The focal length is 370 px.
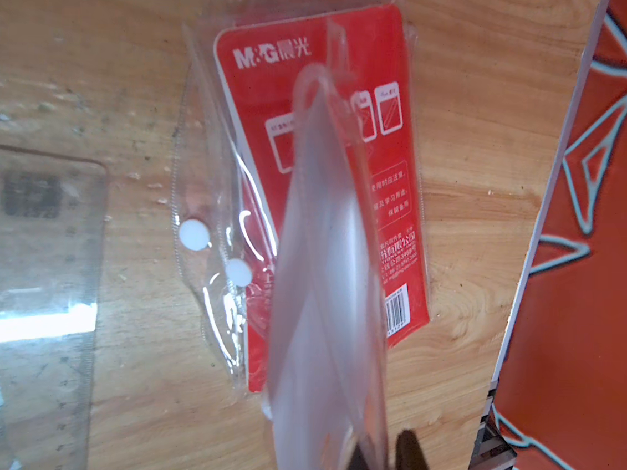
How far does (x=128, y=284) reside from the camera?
0.167 m

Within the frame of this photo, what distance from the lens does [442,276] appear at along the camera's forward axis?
0.228 metres

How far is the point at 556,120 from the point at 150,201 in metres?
0.236

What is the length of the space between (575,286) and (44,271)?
0.339 metres

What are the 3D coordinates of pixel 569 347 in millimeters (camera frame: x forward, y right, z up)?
(284, 221, -91)

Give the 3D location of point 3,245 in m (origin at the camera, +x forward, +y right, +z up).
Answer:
(0.150, -0.102, -0.004)

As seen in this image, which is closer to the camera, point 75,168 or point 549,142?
point 75,168

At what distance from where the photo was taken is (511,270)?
252 millimetres

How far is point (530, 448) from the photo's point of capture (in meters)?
0.321

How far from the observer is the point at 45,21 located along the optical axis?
133mm

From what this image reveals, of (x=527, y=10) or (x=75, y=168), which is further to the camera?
(x=527, y=10)

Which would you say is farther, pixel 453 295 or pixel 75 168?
pixel 453 295

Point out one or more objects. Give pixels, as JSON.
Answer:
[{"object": "red-carded clear plastic ruler-set pouch", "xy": [264, 107]}]

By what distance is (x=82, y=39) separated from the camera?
137 mm

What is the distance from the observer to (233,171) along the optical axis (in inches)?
6.50

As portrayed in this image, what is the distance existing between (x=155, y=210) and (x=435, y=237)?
14.5 cm

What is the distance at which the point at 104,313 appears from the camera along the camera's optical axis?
16.8 cm

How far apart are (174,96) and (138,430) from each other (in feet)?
0.461
